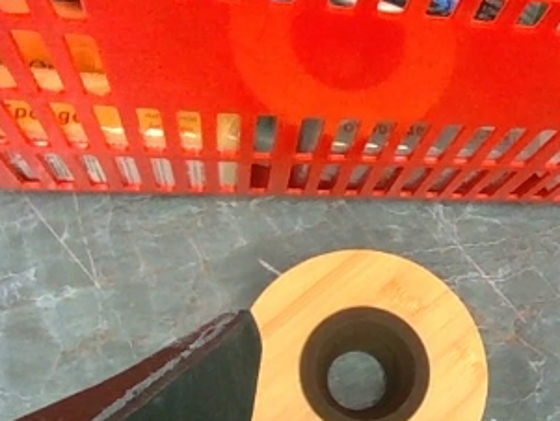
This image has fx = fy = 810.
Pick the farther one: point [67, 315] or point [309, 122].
Of the two, point [67, 315] and point [309, 122], the farther is point [67, 315].
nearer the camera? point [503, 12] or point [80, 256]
Weighing point [503, 12] against point [80, 256] for camera distance, the nearer is point [503, 12].
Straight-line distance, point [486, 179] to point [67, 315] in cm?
The Euclidean distance from point [486, 179] to point [67, 315] measures 20.7 centimeters.
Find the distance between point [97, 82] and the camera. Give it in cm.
Measured from the camera, point [97, 82] is 31.1 centimeters away.
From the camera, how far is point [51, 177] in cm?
As far as I can tell, point [51, 177] is 39.6 centimeters from the camera.
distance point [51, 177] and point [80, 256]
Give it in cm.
Measured in 3D, the distance from point [51, 177] to point [80, 256] is 4.1 centimeters.
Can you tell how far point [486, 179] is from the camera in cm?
Looking through the camera, point [486, 179] is about 39.7 centimeters away.
